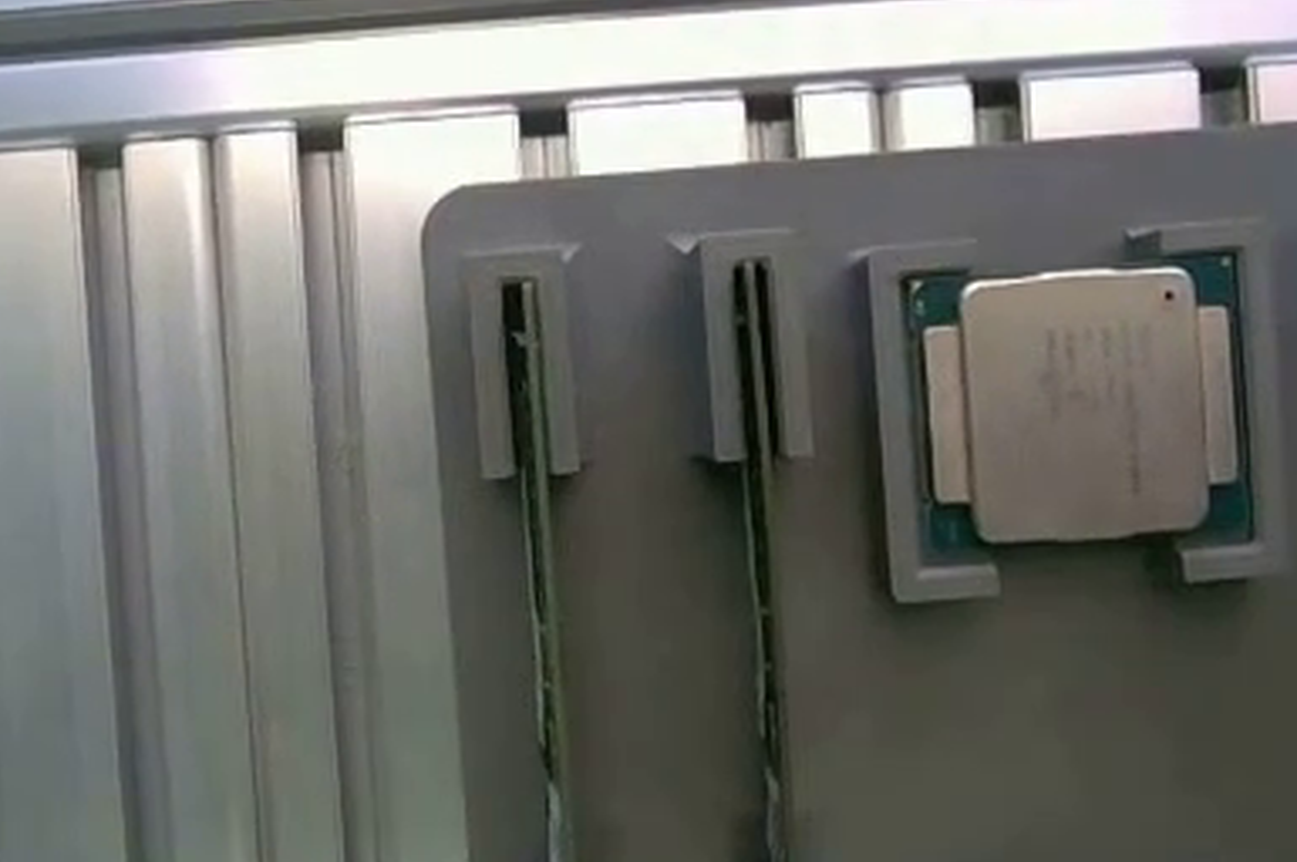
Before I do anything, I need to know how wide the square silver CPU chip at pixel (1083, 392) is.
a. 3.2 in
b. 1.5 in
b
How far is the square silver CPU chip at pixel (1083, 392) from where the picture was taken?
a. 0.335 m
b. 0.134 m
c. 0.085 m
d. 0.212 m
d
